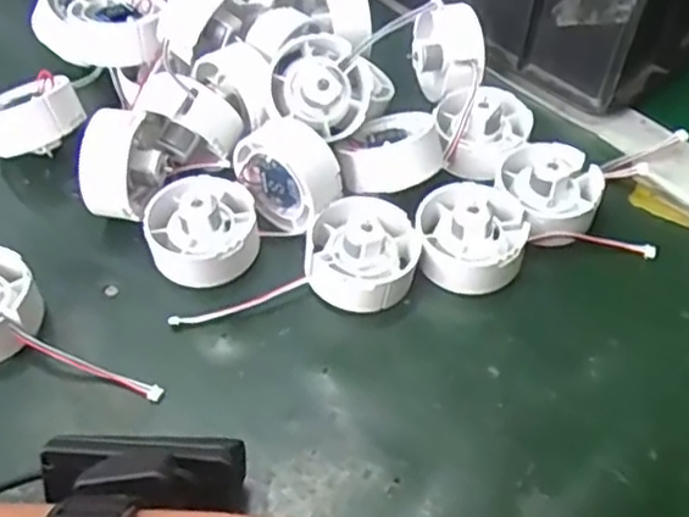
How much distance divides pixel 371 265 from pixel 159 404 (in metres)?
0.12

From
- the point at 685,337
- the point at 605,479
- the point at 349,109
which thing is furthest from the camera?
the point at 349,109

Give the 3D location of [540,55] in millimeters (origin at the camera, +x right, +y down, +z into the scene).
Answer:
(119, -123, 467)

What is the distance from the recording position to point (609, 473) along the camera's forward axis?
318 mm

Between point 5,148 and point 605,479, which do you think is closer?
point 605,479

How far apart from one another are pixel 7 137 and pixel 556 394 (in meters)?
0.31

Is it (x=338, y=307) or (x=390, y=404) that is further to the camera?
(x=338, y=307)

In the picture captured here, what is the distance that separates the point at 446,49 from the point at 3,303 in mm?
275

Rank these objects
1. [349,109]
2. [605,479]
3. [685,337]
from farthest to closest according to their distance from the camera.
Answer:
[349,109] → [685,337] → [605,479]

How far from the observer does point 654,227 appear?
0.41 meters

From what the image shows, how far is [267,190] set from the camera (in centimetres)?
39.5

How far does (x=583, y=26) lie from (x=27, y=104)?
12.08 inches

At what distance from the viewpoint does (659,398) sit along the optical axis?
34.1 centimetres

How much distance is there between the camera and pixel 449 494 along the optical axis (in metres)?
0.31

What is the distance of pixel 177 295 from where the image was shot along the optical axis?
37.7 centimetres

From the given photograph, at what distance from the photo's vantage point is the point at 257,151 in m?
0.38

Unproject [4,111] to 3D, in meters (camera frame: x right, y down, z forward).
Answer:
(-0.181, -0.078, 0.410)

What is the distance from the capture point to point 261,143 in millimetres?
379

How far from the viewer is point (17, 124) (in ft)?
1.35

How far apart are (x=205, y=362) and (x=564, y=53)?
0.28 meters

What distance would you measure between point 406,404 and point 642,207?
18.1 centimetres

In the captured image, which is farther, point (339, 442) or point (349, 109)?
point (349, 109)

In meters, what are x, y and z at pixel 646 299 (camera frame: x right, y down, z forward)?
(0.149, 0.020, 0.380)
